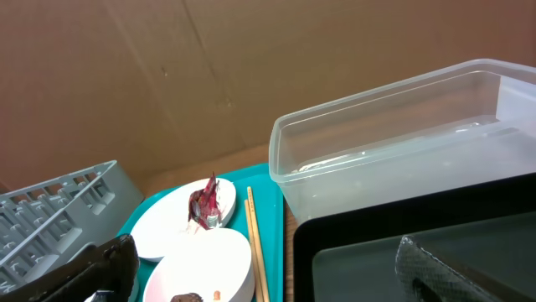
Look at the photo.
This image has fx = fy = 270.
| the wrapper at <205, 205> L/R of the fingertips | left |
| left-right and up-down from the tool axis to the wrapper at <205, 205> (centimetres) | left by 9.5; down by 18.3 |
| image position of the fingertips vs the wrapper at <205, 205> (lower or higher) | lower |
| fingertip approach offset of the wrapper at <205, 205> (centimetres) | 27.6 |
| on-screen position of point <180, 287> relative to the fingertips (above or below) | below |
